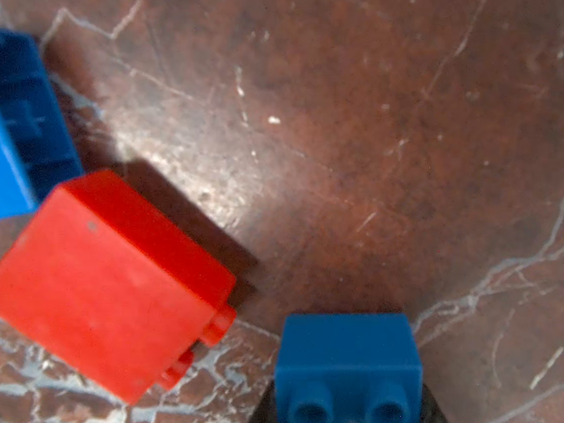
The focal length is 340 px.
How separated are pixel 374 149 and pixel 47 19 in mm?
72

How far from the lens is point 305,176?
0.081 metres

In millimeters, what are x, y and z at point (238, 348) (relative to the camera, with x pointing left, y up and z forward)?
(11, -35, 97)

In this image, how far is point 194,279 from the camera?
0.255 ft

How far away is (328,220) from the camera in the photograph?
0.083 m

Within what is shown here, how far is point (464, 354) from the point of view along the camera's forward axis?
9.0 centimetres

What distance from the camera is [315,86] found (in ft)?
0.245

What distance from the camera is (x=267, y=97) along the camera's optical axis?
0.077m

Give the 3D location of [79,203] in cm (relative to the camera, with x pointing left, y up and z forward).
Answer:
(3.7, 0.2, 7.2)

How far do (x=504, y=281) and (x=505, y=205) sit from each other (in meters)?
0.020

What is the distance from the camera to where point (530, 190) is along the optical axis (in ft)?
0.243

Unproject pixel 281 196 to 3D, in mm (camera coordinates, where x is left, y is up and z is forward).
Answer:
(-1, 3, 83)

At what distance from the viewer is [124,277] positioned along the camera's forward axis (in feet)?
0.249

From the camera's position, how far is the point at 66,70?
0.265 feet

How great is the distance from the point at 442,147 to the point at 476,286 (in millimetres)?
37

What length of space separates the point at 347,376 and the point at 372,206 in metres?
0.036

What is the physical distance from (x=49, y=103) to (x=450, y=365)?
115mm
